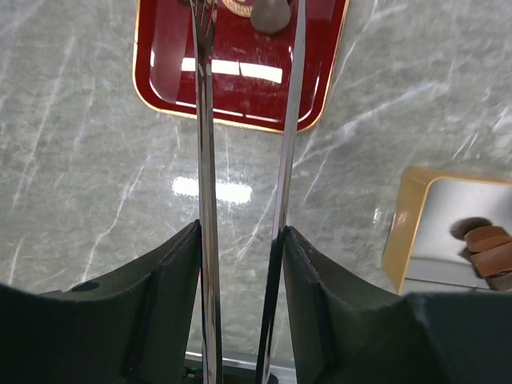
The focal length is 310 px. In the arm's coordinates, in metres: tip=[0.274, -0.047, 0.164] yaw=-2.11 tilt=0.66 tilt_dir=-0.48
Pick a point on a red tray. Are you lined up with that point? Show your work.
Red tray: pixel (240, 104)
Going straight down, the gripper lands at: (258, 175)
Offset right in the picture ≈ -0.017 m
Offset up in the picture ≈ 0.067 m
Picture right, in the arm's axes = (cos(yaw), sin(yaw)) = (cos(-2.11), sin(-2.11)) = (-0.513, -0.858)
Picture up, in the arm's axes = (-sin(yaw), cos(yaw)) = (0.858, -0.513)
Move = offset right × picture right + offset up × picture up = -0.017 × (-0.513, -0.858) + 0.067 × (0.858, -0.513) = (0.066, -0.020) m
Goal = tip + move = (0.274, -0.047) + (0.066, -0.020) = (0.340, -0.067) m
Distance to move = √(0.066² + (-0.020)²) = 0.069 m
Lined up (within 0.02 m)? 0.069 ≥ 0.02, so no
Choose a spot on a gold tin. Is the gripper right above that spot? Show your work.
Gold tin: pixel (400, 232)
Going straight down, the gripper lands at: (258, 175)
Offset right in the picture ≈ 0.131 m
Offset up in the picture ≈ -0.046 m
Picture right, in the arm's axes = (cos(yaw), sin(yaw)) = (cos(-2.11), sin(-2.11)) = (-0.513, -0.858)
Picture up, in the arm's axes = (-sin(yaw), cos(yaw)) = (0.858, -0.513)
Move = offset right × picture right + offset up × picture up = 0.131 × (-0.513, -0.858) + (-0.046) × (0.858, -0.513) = (-0.107, -0.089) m
Goal = tip + move = (0.274, -0.047) + (-0.107, -0.089) = (0.167, -0.136) m
Distance to move = √((-0.107)² + (-0.089)²) = 0.139 m
Lined up (within 0.02 m)? 0.139 ≥ 0.02, so no
